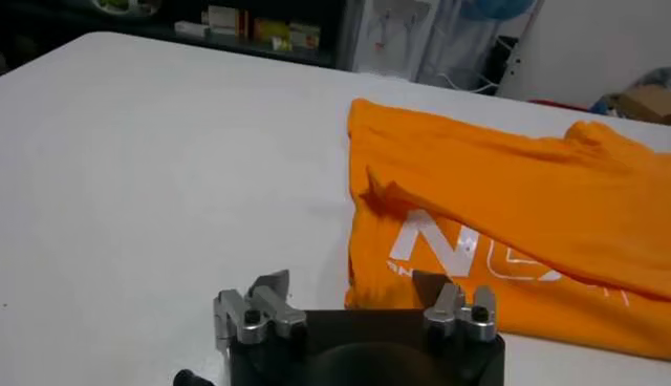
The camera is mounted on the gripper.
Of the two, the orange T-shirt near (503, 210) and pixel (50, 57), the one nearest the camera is the orange T-shirt near (503, 210).
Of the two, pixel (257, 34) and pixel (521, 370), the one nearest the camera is pixel (521, 370).
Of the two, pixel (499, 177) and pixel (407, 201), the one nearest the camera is pixel (407, 201).
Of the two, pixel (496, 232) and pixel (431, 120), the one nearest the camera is pixel (496, 232).
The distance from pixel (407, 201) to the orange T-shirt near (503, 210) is 0.103m.
